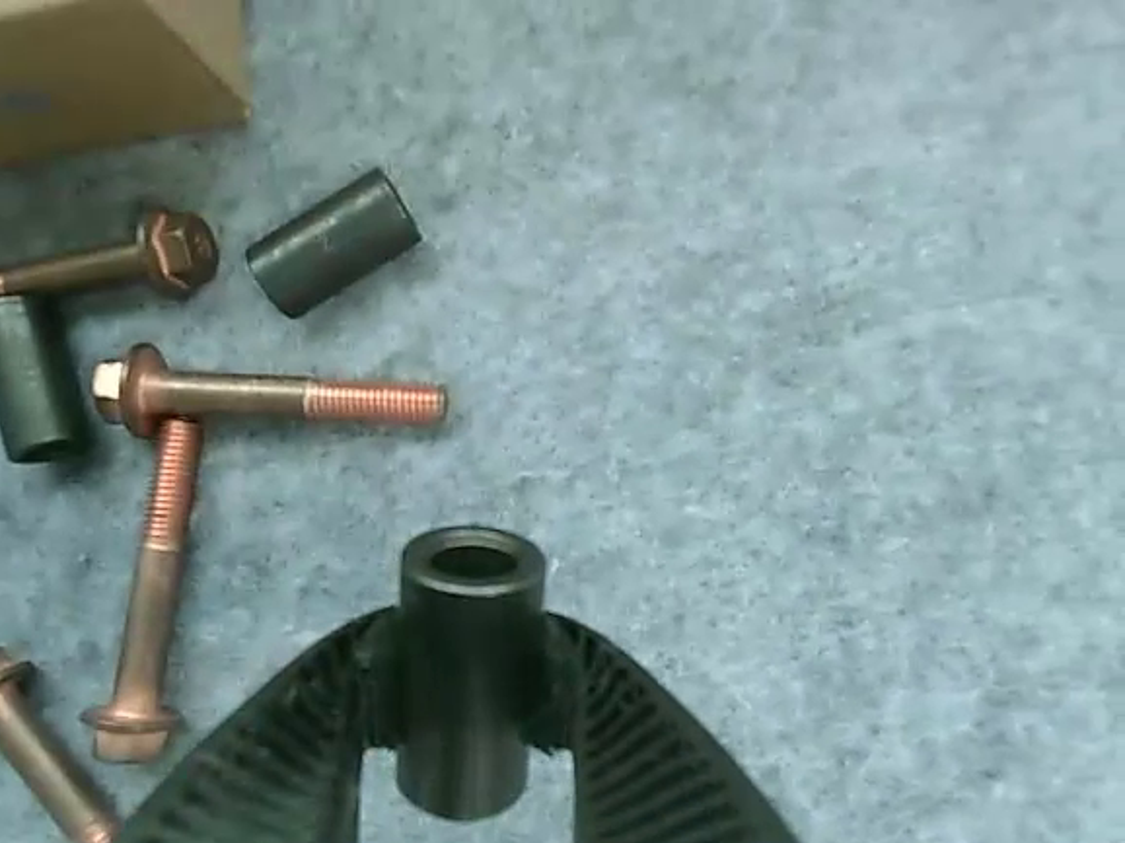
<question>How far from the stray sleeve seen at <331, 242> is the dark sleeve seen at <34, 376>? (Unit: centimetres)</question>
<answer>Just about 7 cm.</answer>
<question>Before I go further, how long is the stray sleeve seen at <331, 242>? (Unit: centimetres)</question>
<answer>It's 3 cm long.</answer>
